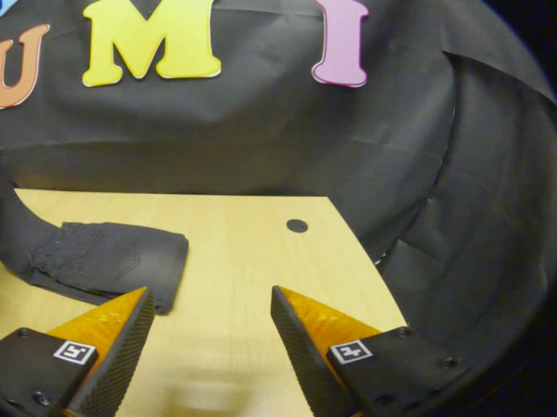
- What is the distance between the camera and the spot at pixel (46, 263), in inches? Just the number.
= 11
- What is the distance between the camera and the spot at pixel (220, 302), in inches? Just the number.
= 15
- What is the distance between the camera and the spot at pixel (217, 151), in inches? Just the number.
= 23
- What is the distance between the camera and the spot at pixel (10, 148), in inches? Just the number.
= 15
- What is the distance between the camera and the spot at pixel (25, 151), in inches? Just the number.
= 17
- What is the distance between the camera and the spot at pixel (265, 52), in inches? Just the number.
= 18
